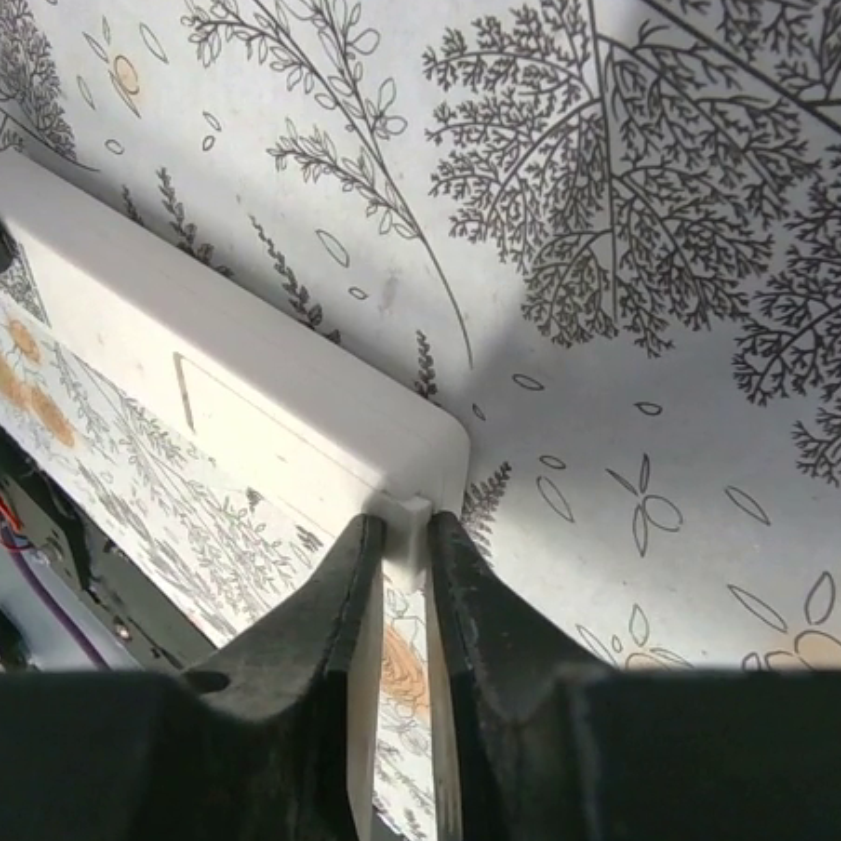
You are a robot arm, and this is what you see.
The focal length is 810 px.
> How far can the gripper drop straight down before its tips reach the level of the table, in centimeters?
1.6
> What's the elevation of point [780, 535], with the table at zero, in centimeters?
0.0
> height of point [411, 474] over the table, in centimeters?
1.6
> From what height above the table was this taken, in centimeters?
9.0
